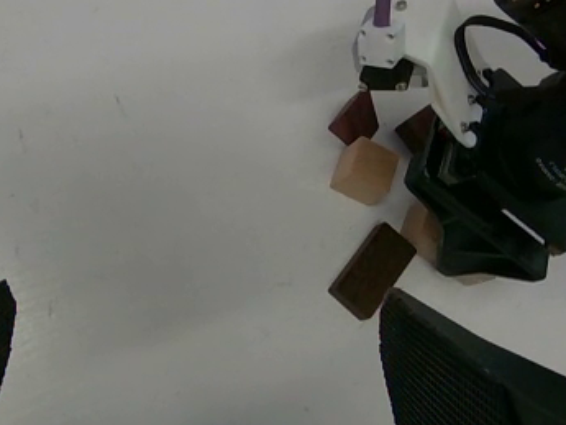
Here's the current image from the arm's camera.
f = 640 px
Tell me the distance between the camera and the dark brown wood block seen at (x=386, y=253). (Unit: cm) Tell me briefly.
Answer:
Close to 41.4 centimetres.
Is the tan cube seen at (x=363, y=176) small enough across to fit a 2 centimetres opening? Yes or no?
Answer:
no
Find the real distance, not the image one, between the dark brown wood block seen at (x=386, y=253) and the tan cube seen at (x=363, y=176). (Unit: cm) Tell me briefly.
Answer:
5.2 centimetres or so.
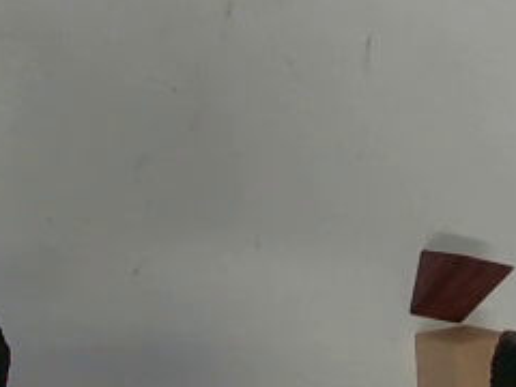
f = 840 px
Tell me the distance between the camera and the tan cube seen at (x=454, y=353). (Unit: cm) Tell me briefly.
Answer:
Close to 34.8 centimetres.
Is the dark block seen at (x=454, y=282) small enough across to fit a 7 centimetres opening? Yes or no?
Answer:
yes
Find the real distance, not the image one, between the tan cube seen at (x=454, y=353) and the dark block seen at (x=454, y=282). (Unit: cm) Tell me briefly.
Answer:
3.0 centimetres or so.
